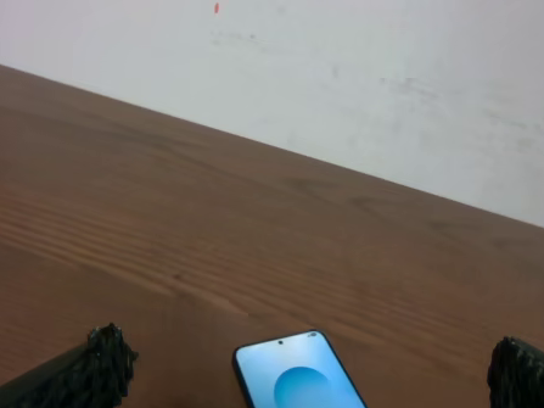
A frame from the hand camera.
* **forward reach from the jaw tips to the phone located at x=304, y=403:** 10.8 centimetres
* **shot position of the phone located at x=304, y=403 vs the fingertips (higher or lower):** lower
